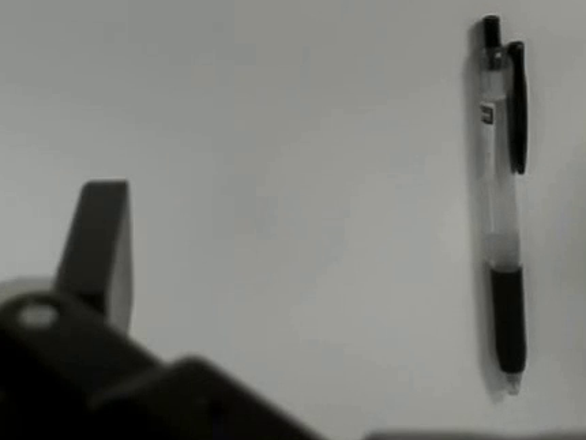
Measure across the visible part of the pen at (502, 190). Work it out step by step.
True size ≈ 12.6 cm
Edges: (502, 34), (502, 371)
Apparent size = 371 - 34 = 337 px
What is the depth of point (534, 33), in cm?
34.1
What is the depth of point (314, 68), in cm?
34.3
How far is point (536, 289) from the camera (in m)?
0.367
